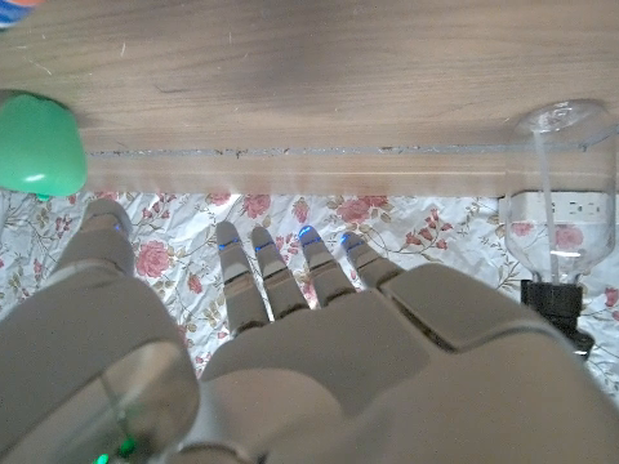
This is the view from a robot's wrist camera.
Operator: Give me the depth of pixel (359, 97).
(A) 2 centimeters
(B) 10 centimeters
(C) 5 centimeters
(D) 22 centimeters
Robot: D
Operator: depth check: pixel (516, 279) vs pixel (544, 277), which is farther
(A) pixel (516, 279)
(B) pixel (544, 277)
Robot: A
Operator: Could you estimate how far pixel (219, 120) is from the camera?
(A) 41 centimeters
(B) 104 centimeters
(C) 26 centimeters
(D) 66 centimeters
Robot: C
